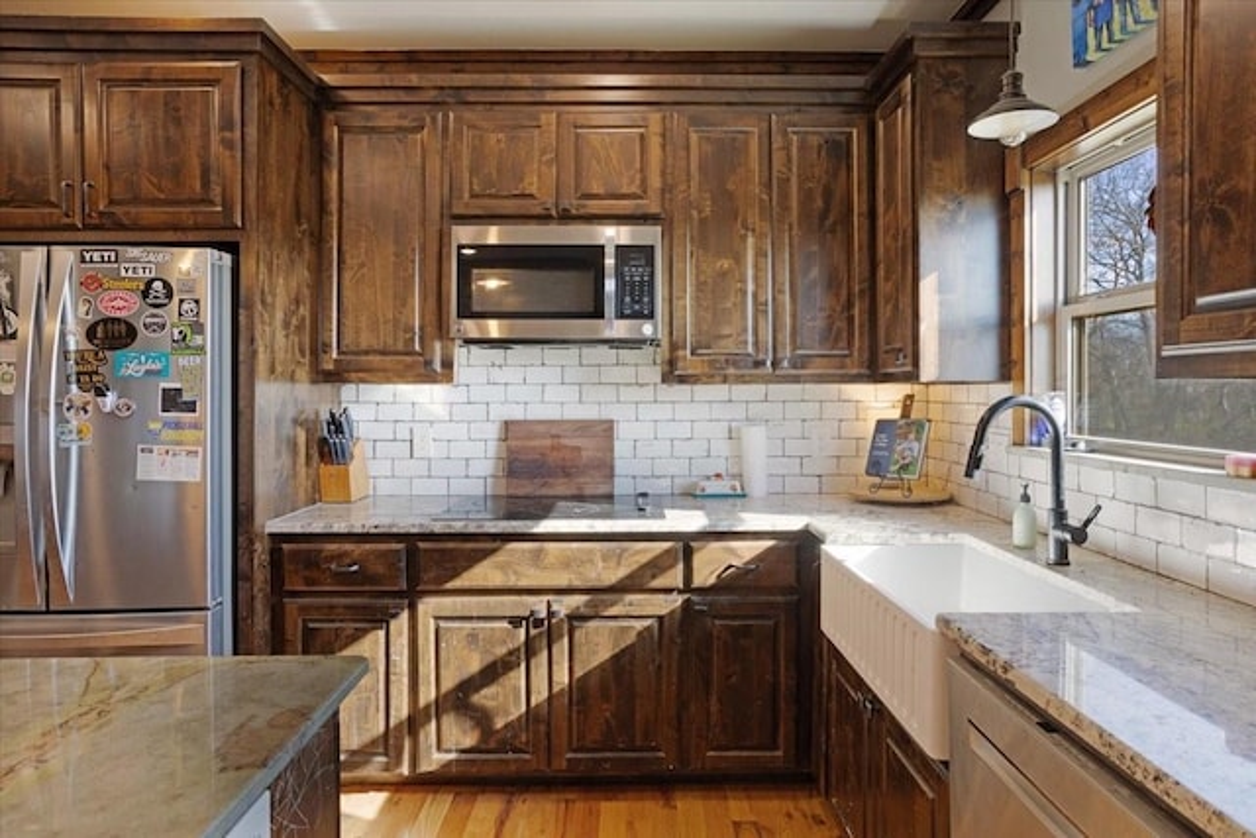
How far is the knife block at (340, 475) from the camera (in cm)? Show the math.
Endpoints: (356, 440), (356, 502)
Physical size ≈ 23.3 cm
Size in the image = 502 − 440 = 62 px
Focal length ≈ 800 px
Depth = focal length × physical size / size in the image = 800 × 23.3 / 62 = 300.6 cm
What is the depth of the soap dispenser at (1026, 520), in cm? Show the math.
Endpoints: (1024, 483), (1024, 549)
Physical size ≈ 17.5 cm
Size in the image = 549 − 483 = 66 px
Depth = focal length × physical size / size in the image = 800 × 17.5 / 66 = 212.1 cm
